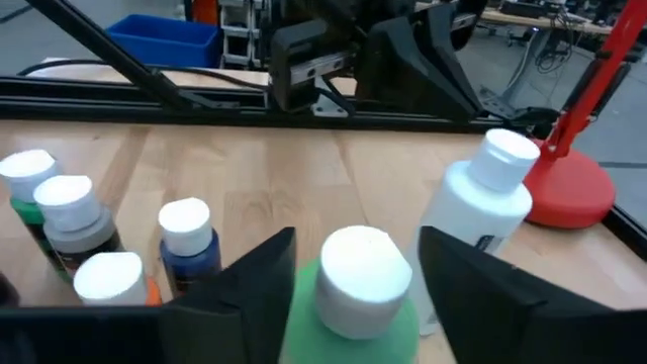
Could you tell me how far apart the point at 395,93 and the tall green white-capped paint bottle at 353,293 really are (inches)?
7 in
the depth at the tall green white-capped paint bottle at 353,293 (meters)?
0.09 m
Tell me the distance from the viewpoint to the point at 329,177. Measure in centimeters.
38 cm
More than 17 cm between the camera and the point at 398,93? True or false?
true
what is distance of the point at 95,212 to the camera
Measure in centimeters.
19 cm
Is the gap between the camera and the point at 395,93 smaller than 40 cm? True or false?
true
